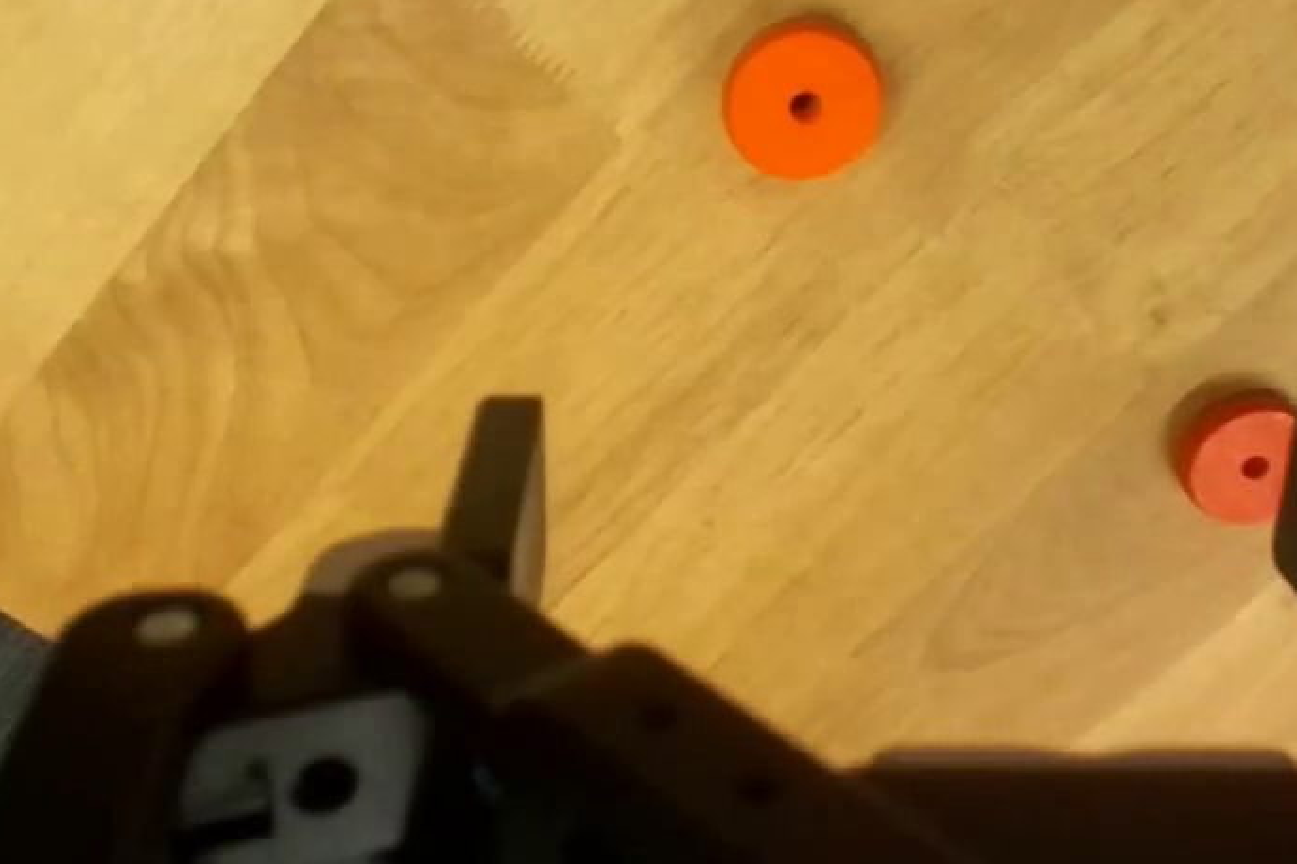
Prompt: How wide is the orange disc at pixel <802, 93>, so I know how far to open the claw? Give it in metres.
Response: Roughly 0.037 m.

